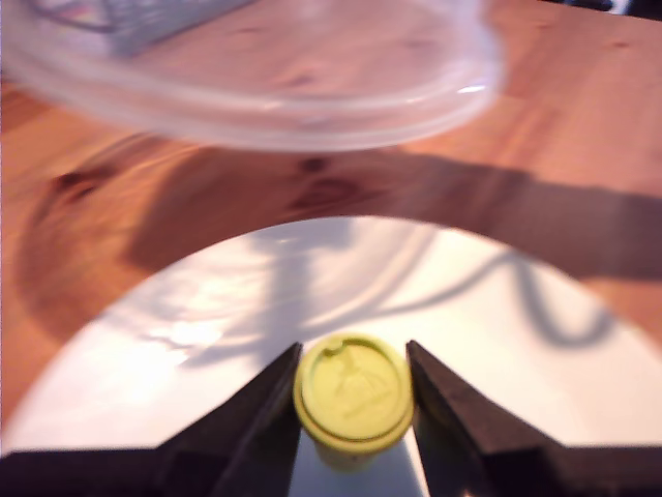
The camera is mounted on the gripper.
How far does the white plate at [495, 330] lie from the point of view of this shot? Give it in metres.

It's 0.170 m away.

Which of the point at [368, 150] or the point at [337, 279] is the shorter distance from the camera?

Closer: the point at [337, 279]

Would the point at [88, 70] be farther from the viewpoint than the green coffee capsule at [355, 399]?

Yes.

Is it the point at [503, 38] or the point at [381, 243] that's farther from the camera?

The point at [503, 38], it's more distant.

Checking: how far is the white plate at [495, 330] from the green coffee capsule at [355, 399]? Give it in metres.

Straight line: 0.081 m.

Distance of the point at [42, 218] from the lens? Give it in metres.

Close to 0.229 m.

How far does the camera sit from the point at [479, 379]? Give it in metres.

0.158 m.

